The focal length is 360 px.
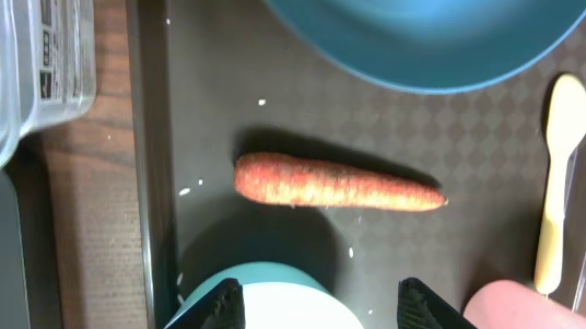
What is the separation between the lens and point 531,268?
0.838 feet

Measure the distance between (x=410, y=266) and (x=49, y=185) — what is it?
8.67 inches

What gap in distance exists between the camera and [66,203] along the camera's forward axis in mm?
196

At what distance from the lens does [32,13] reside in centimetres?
11.0

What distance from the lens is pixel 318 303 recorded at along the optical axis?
185mm

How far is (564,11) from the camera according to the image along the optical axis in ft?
0.550

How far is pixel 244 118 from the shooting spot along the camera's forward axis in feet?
0.656

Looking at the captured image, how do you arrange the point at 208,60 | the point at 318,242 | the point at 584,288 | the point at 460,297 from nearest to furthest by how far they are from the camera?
1. the point at 208,60
2. the point at 318,242
3. the point at 460,297
4. the point at 584,288

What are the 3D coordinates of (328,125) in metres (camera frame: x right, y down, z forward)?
(0.021, -0.023, 0.208)

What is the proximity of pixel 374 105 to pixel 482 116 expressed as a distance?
7.6 centimetres

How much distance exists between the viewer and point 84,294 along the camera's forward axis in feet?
0.682

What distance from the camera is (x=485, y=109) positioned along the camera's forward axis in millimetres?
222

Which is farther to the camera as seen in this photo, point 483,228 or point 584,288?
point 584,288

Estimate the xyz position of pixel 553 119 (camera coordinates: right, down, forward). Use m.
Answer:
(0.174, -0.030, 0.224)

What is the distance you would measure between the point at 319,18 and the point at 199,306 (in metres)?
0.150

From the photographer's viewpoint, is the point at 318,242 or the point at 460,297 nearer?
the point at 318,242

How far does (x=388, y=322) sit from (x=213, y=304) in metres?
0.203

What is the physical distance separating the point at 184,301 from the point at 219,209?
6.1 centimetres

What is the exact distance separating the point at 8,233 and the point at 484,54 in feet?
0.821

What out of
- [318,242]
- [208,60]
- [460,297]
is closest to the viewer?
[208,60]

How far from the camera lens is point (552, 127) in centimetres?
22.6

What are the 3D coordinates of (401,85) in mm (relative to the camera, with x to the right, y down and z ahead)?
(49, -36, 158)
